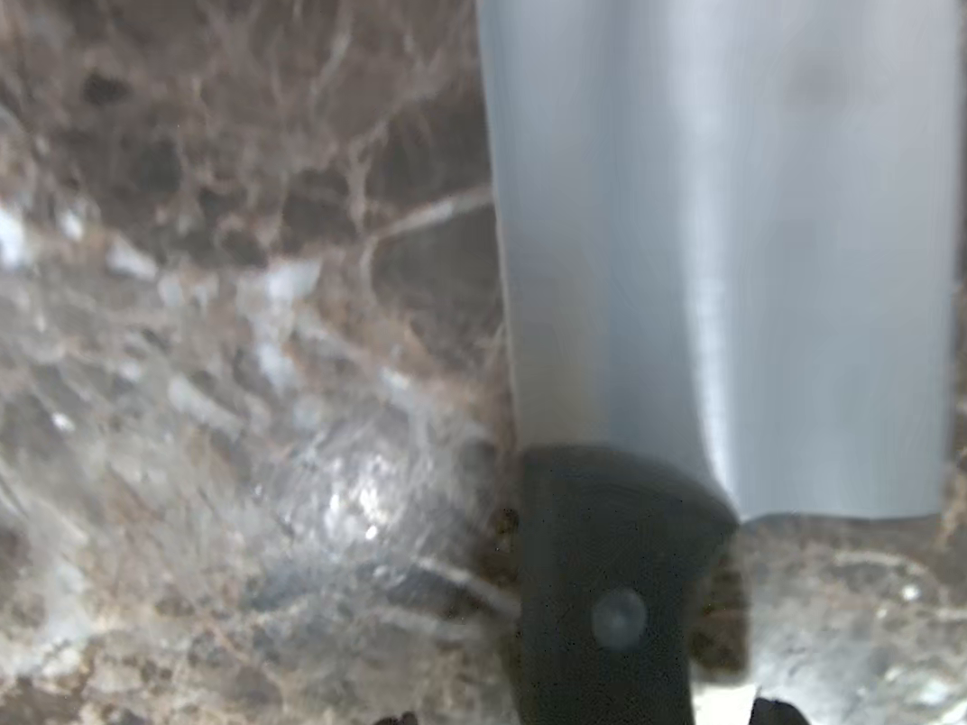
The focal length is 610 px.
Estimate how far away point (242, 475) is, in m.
0.100
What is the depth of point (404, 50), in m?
0.088
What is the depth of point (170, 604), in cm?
10.4
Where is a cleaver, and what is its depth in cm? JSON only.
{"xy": [722, 22], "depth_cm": 8.3}
